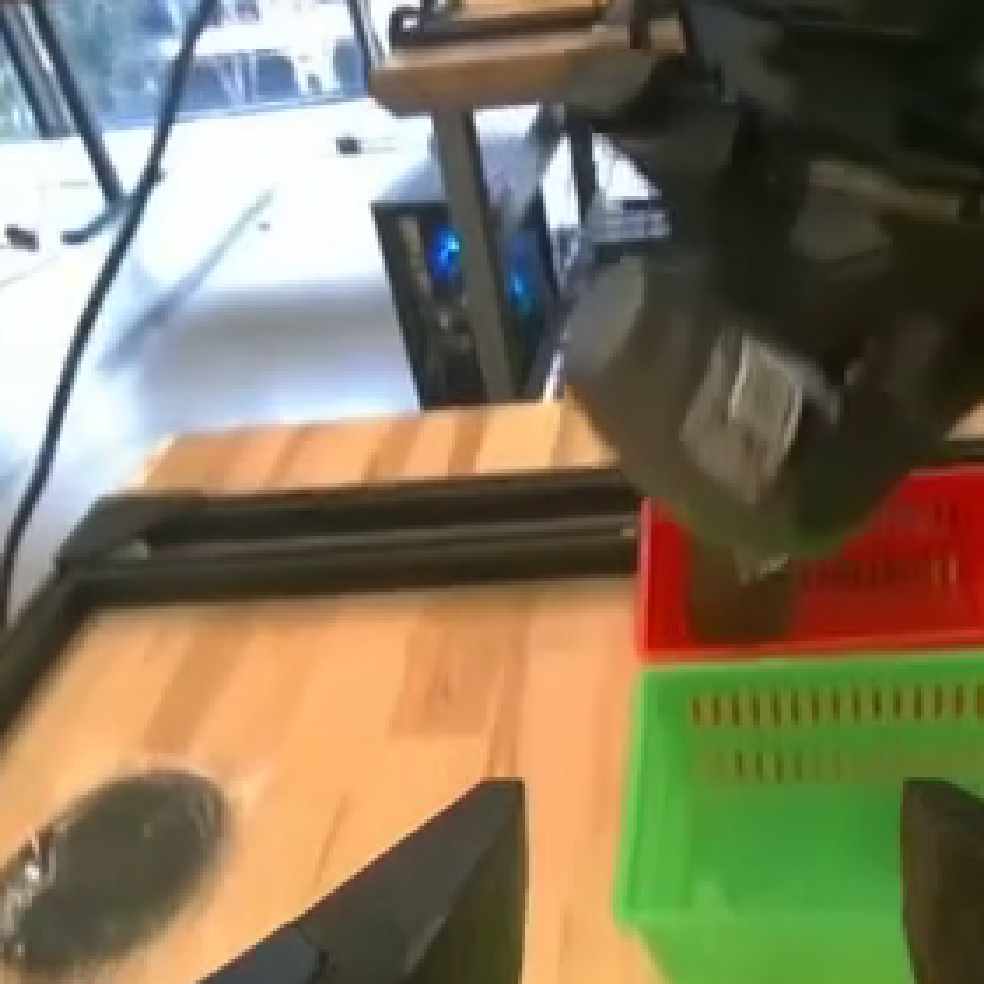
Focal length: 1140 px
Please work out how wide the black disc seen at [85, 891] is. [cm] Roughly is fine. 10
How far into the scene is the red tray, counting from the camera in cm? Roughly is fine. 47
